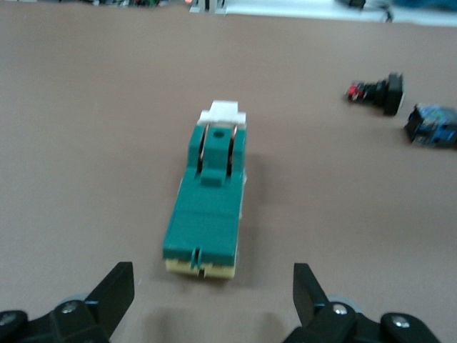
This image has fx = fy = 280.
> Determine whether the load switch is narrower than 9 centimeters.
Yes.
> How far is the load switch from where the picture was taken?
18.4 centimeters.
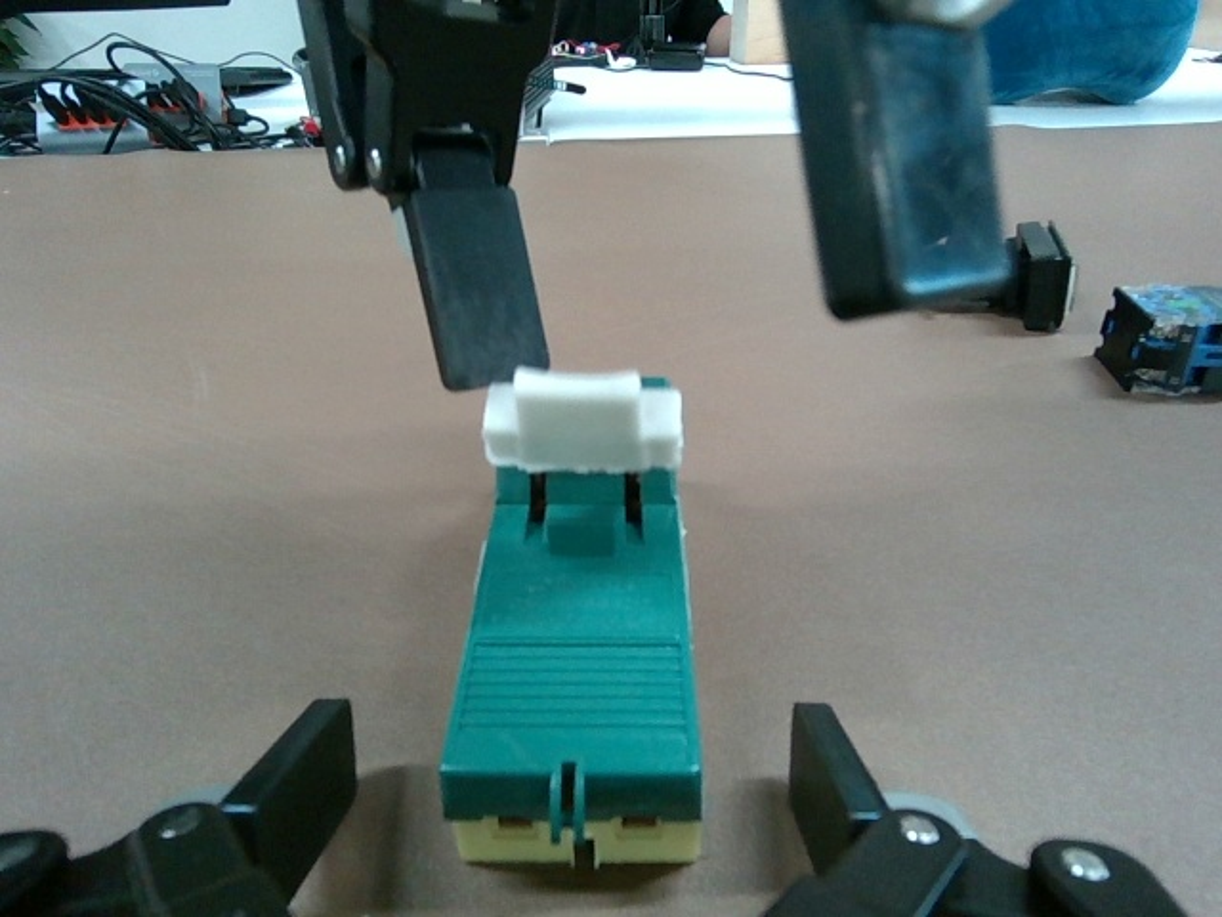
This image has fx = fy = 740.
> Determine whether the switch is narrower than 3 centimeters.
No.
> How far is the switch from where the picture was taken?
13.4 centimeters.
